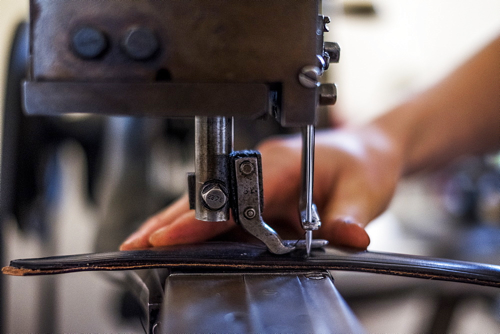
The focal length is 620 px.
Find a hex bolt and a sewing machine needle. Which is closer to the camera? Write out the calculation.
Hex bolt: pixel (140, 43), depth ≈ 20.1 cm
Sewing machine needle: pixel (309, 180), depth ≈ 23.6 cm
Comparison: 20.1 < 23.6
Answer: hex bolt
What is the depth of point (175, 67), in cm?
20.6
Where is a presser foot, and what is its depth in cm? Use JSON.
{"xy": [255, 203], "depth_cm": 23.6}
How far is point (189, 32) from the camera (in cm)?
20.5
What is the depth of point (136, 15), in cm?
20.4
